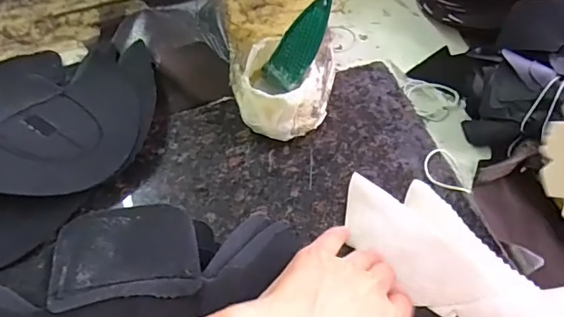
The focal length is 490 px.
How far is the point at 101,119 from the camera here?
48.4cm

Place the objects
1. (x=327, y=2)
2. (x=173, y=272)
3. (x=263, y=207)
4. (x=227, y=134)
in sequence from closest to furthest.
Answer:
(x=173, y=272), (x=327, y=2), (x=263, y=207), (x=227, y=134)

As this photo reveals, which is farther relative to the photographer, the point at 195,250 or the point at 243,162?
the point at 243,162

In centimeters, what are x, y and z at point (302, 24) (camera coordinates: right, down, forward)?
(1.8, -11.7, 42.7)

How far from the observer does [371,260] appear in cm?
33.7

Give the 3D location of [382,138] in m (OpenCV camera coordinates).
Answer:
(0.099, -0.020, 0.475)

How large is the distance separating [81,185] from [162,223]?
0.160 meters

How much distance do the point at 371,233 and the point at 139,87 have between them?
0.887ft

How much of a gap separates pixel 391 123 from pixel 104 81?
302 millimetres

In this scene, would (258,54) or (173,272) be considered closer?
(173,272)

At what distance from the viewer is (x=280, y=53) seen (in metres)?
0.464

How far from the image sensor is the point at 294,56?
45.2 cm

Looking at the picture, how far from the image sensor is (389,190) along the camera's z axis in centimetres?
44.1

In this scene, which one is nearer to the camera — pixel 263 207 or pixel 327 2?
pixel 327 2

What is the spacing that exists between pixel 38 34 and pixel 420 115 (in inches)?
17.92

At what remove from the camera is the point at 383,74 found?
526mm

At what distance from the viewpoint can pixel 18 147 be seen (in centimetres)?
46.5

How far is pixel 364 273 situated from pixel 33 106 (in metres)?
0.390

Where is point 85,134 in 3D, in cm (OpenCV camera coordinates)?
(-18.2, -2.3, 47.3)

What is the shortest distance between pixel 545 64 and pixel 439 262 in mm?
238

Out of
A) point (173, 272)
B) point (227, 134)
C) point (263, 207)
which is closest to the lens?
point (173, 272)

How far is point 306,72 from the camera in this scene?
1.500 ft

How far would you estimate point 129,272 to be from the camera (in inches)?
12.24
